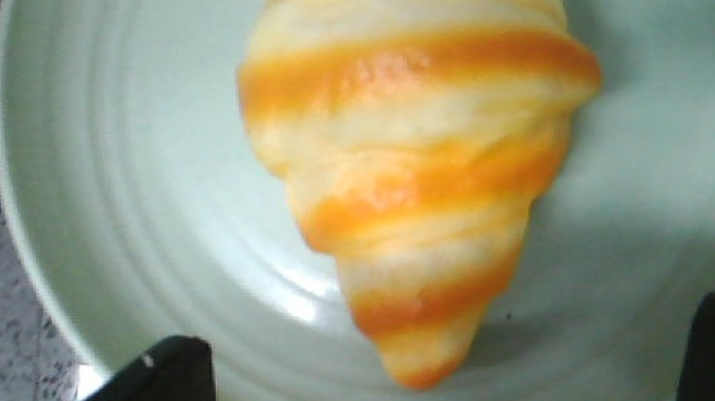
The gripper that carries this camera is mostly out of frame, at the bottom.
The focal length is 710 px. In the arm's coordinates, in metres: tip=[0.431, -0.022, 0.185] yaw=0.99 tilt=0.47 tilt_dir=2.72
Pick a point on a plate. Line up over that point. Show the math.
Plate: at (151, 227)
Going straight down, the gripper lands at: (463, 349)
Offset right in the picture ≈ -0.084 m
Offset up in the picture ≈ 0.031 m
Picture right, in the arm's axes = (cos(yaw), sin(yaw)) = (cos(0.99), sin(0.99)) = (0.549, 0.836)
Picture up, in the arm's axes = (-sin(yaw), cos(yaw)) = (-0.836, 0.549)
Move = offset right * picture right + offset up * picture up = -0.084 * (0.549, 0.836) + 0.031 * (-0.836, 0.549) = (-0.072, -0.053) m
New position = tip + move = (0.431, -0.022) + (-0.072, -0.053) = (0.359, -0.075) m
Length of the move = sqrt((-0.072)^2 + (-0.053)^2) = 0.089 m
Already lined up (within 0.02 m)? 0.089 >= 0.02, so no
